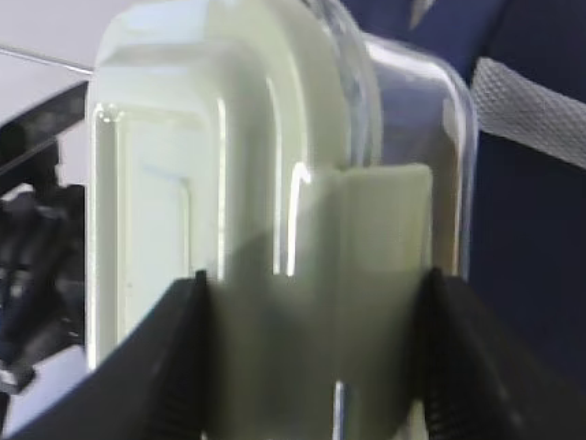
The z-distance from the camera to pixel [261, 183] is 0.10 m.
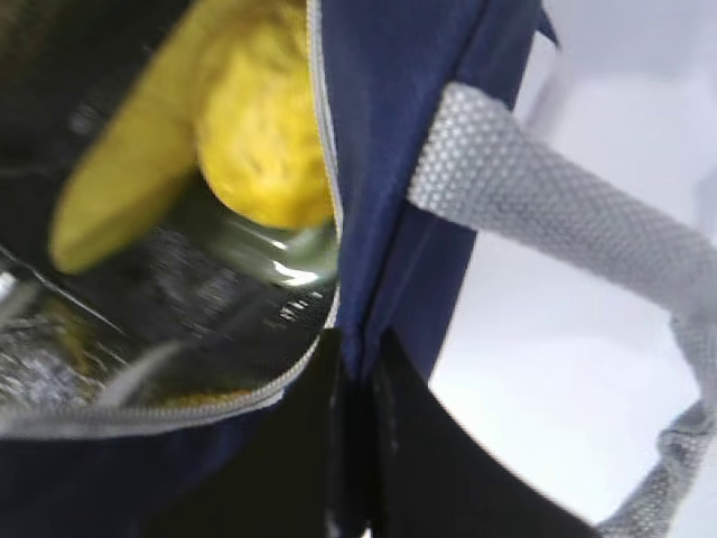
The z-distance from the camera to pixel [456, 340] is 0.27 m.
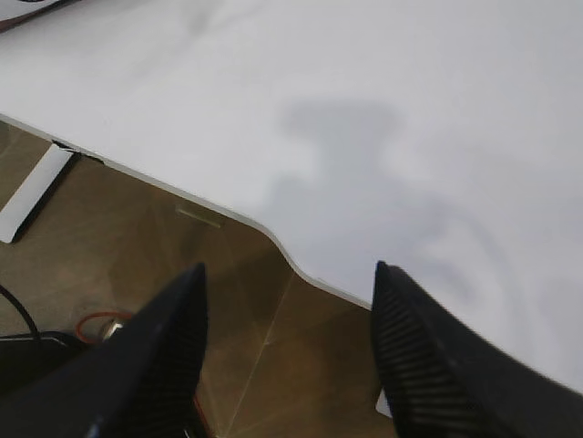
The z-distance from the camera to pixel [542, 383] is 0.07 m.
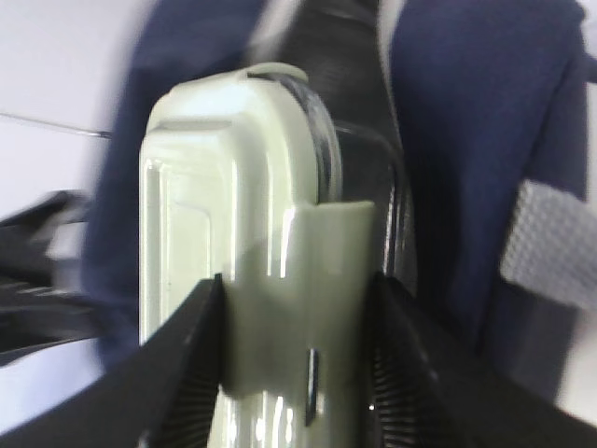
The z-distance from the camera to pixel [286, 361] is 0.10 m.
